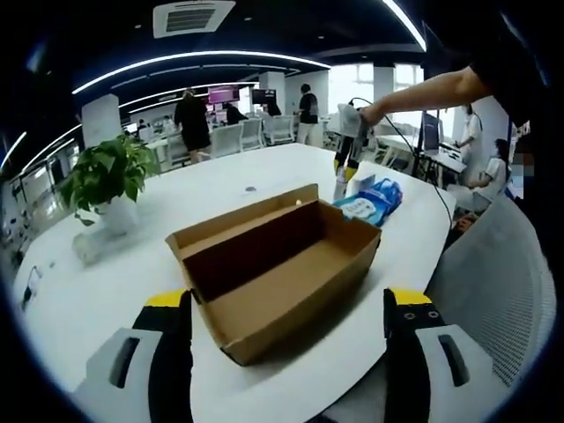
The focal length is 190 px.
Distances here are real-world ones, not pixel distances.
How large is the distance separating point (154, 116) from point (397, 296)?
708.6 cm

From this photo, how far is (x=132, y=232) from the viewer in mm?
424

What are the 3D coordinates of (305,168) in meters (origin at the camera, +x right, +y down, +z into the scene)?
(0.075, -0.184, 0.832)

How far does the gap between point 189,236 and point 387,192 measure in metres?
0.54

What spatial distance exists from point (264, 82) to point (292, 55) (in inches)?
83.69

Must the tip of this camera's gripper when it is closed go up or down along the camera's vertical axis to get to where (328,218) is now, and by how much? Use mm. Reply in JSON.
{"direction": "up", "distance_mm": 32}

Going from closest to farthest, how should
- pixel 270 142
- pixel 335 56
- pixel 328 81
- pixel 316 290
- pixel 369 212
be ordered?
1. pixel 316 290
2. pixel 369 212
3. pixel 270 142
4. pixel 335 56
5. pixel 328 81

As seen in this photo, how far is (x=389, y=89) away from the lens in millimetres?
3771

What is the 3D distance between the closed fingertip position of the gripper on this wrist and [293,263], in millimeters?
230

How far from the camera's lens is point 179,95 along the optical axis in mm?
4709

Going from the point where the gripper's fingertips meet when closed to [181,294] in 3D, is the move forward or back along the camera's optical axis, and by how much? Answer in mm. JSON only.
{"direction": "back", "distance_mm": 35}

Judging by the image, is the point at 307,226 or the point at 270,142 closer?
the point at 307,226

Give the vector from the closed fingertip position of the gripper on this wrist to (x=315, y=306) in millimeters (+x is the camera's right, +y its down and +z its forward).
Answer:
(36, 73, 88)

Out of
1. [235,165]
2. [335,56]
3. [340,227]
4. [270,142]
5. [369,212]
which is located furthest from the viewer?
[335,56]

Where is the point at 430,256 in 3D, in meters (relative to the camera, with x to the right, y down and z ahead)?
(0.332, 0.109, 0.333)

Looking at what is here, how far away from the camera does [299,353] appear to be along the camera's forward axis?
198mm

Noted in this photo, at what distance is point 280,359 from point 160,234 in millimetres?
431

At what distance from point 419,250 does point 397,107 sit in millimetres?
339

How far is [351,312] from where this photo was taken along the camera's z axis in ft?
0.82

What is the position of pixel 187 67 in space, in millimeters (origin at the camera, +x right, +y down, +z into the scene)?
(-2814, -3930, 3451)

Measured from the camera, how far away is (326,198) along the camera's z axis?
580mm

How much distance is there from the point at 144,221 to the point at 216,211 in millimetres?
265

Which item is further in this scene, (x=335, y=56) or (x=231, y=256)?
(x=335, y=56)

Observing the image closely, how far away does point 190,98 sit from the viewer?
2080 millimetres

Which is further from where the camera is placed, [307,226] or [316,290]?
[307,226]

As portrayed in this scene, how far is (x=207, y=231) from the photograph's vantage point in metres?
0.40

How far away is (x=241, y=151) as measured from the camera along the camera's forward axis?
2.37 m
